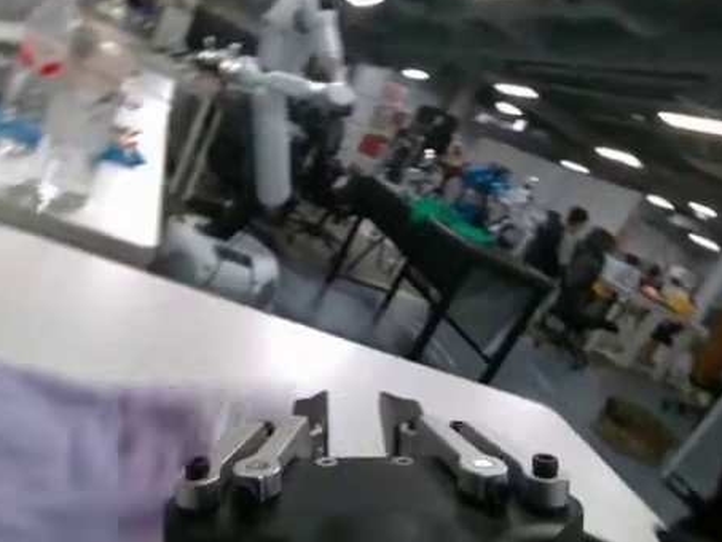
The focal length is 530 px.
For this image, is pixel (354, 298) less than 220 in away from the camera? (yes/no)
Yes.

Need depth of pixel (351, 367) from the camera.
About 55.9 cm.

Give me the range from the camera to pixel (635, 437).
About 293.9 cm.

